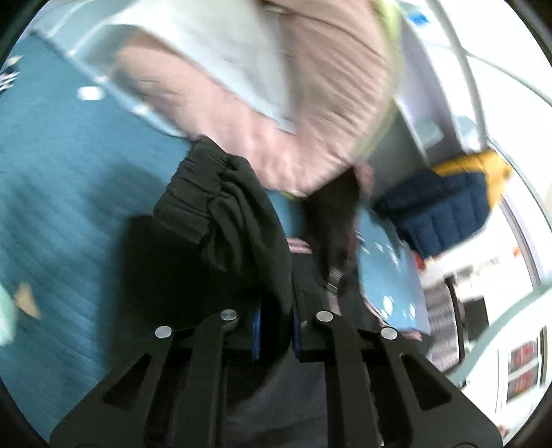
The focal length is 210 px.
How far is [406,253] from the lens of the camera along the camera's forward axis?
1.292 m

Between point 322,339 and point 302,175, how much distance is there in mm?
321

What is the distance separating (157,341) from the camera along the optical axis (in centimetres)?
5.6

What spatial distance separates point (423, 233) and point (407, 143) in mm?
496

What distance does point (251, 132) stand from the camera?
11.91 inches

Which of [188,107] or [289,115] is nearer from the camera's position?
[188,107]

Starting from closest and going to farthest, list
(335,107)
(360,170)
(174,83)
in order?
1. (174,83)
2. (335,107)
3. (360,170)

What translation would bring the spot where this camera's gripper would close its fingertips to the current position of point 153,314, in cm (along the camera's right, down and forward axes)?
(-12.7, 6.2, 4.2)

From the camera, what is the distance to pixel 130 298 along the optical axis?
0.534 ft

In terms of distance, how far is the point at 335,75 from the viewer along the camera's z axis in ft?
0.844

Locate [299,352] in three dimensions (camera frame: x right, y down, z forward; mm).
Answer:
(8, 47, 64)

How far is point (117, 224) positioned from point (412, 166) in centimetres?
130.1

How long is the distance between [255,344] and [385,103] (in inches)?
16.18

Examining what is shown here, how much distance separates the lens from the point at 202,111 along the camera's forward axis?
0.262 m

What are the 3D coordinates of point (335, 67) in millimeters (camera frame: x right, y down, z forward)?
(90, -236, 248)

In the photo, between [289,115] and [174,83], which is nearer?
[174,83]

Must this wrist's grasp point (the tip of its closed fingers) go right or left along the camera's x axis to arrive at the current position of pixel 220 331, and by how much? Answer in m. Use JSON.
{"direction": "left", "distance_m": 0.020}

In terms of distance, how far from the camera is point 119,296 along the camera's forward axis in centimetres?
15.5

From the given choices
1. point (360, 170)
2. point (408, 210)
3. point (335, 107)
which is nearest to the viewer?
point (335, 107)

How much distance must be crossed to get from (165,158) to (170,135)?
0.049m

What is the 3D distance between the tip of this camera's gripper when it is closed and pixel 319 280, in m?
0.281

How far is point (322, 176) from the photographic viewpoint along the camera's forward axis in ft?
1.243

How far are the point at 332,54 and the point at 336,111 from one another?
0.099 metres

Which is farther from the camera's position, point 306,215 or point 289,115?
point 306,215

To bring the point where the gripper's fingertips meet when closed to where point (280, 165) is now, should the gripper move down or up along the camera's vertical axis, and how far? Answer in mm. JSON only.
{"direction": "up", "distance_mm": 127}

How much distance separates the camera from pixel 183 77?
220 millimetres

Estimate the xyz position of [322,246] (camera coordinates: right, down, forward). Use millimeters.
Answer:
(90, 51, 403)
